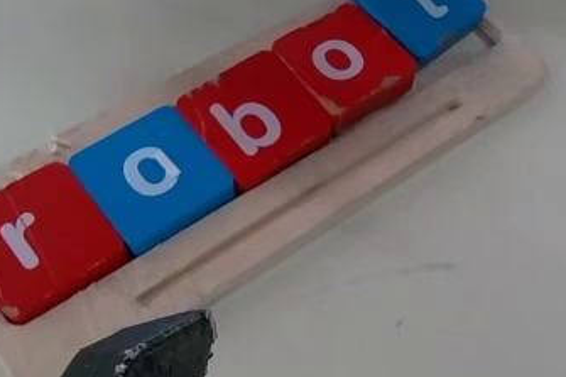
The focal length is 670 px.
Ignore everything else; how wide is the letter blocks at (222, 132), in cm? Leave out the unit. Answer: 3.0
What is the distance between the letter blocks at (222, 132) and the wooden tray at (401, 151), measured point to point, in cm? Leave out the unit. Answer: 4.8
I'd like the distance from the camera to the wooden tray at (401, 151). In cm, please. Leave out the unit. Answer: 18.2
